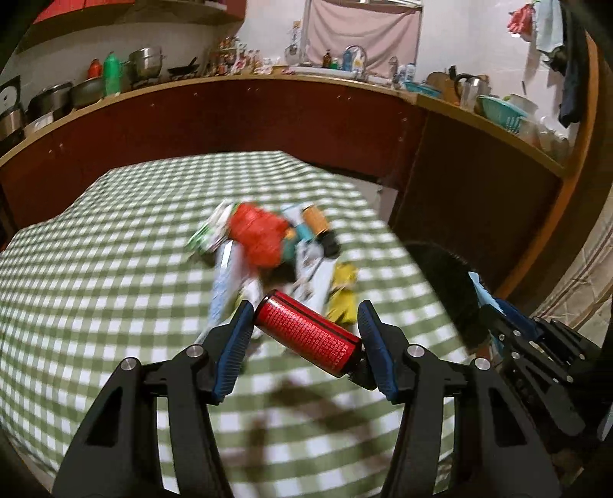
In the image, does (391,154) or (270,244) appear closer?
(270,244)

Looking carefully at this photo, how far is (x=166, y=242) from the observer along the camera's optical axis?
255mm

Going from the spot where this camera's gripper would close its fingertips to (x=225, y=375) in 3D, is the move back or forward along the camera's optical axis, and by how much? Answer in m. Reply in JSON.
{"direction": "back", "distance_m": 0.060}

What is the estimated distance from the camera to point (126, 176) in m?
0.43

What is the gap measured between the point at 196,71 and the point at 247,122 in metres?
0.72

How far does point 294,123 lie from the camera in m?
1.68

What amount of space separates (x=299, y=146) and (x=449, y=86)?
1.30m

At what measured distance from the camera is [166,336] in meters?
0.17

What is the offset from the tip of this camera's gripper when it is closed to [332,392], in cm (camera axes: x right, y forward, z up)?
(1.9, 2.3, -7.5)

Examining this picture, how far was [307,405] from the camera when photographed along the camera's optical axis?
0.476 ft

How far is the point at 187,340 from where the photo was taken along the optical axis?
0.17m

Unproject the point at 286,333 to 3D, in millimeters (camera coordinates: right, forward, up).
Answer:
(-10, 107, -40)

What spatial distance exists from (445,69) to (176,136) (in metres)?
2.34

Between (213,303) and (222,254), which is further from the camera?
(222,254)

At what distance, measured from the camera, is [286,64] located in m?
1.78

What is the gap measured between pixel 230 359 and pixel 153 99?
5.422 feet

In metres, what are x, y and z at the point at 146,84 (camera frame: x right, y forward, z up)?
(-1.198, 1.137, 1.221)

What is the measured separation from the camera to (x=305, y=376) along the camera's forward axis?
0.16 metres

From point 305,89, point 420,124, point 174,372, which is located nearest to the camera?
point 174,372

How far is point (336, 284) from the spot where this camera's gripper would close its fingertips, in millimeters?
90

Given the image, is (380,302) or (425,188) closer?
(380,302)

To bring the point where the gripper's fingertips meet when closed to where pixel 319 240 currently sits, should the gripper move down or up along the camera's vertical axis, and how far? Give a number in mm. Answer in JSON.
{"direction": "up", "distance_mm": 42}

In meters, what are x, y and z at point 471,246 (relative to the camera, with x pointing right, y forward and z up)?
(0.581, 0.693, 0.005)

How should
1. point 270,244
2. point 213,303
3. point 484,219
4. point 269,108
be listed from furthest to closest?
point 269,108 > point 484,219 > point 270,244 > point 213,303

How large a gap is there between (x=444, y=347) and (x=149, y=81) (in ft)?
6.87

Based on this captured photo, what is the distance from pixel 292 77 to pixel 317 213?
168.2cm

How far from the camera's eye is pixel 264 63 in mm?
1742
